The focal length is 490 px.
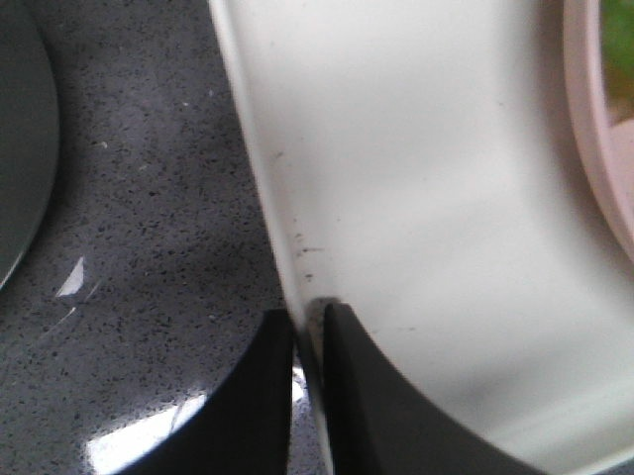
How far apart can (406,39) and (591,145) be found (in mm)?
52

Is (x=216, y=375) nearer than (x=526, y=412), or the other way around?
(x=526, y=412)

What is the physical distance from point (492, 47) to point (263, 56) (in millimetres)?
58

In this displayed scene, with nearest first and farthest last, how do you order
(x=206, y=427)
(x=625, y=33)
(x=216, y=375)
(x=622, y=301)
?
(x=206, y=427)
(x=625, y=33)
(x=622, y=301)
(x=216, y=375)

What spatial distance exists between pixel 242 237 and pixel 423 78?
0.537 feet

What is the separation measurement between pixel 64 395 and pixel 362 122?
0.215m

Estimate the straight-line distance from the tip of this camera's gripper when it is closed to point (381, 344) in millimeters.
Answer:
25

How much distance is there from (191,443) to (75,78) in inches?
10.01

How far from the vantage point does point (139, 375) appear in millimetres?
252

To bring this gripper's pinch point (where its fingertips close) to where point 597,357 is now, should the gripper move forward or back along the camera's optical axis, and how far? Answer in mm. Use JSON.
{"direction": "forward", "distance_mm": 23}

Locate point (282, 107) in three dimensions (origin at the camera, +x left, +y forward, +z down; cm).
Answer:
(0.6, 12.3, -2.7)

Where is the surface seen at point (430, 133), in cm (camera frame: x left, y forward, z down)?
(-3.2, 12.8, -2.1)

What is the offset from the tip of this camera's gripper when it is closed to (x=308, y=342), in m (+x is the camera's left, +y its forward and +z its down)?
(0.000, 0.003, 0.002)

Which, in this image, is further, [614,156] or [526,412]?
[526,412]

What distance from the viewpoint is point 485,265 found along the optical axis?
0.134m

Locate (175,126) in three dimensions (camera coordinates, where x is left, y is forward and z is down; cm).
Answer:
(7.3, 27.1, -4.9)

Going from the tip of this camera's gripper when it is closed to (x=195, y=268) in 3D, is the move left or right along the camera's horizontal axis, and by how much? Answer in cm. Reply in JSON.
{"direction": "left", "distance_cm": 6.0}

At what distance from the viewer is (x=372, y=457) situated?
0.061 m

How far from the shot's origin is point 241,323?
0.859 ft

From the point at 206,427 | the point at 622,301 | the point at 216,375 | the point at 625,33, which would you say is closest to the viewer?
the point at 206,427

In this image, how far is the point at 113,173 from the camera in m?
0.263

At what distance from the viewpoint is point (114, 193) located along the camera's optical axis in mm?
261

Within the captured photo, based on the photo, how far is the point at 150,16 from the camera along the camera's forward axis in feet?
0.907

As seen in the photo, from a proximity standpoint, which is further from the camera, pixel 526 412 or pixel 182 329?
pixel 182 329

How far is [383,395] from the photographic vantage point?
3.06 inches

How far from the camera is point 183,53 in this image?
0.276 metres

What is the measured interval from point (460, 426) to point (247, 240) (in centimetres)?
20.6
